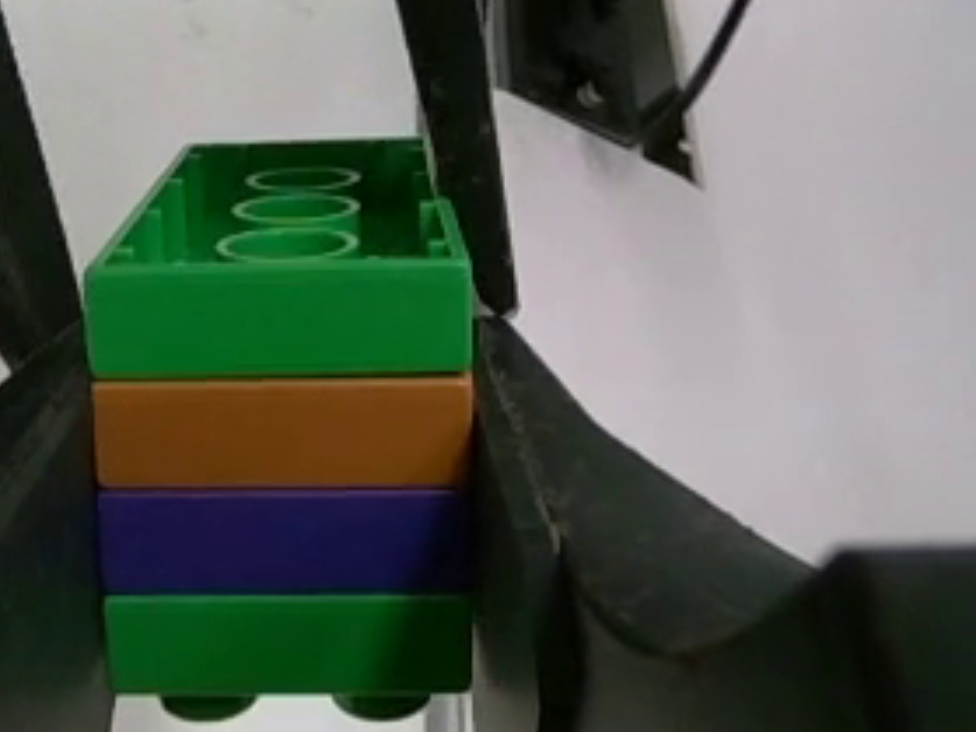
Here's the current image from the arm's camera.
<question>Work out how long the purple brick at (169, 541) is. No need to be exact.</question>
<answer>Best guess, 31 millimetres.</answer>
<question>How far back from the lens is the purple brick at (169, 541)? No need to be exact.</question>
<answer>Roughly 116 millimetres.</answer>
